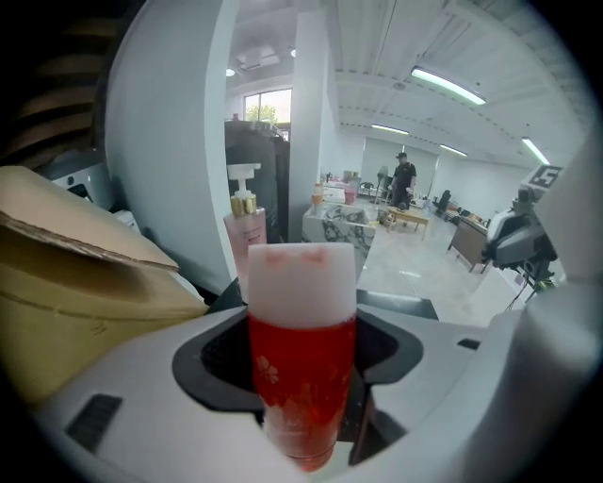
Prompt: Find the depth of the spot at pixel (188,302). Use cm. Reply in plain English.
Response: The spot at pixel (188,302) lies at roughly 24.2 centimeters from the camera.

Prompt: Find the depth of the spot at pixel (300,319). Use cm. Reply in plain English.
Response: The spot at pixel (300,319) lies at roughly 6.5 centimeters from the camera.

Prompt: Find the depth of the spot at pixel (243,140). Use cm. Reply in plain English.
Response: The spot at pixel (243,140) lies at roughly 59.2 centimeters from the camera.

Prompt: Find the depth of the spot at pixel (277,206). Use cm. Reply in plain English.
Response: The spot at pixel (277,206) lies at roughly 121.5 centimeters from the camera.

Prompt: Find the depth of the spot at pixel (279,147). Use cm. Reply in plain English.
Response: The spot at pixel (279,147) lies at roughly 105.2 centimeters from the camera.

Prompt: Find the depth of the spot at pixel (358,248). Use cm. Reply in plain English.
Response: The spot at pixel (358,248) lies at roughly 88.9 centimeters from the camera.

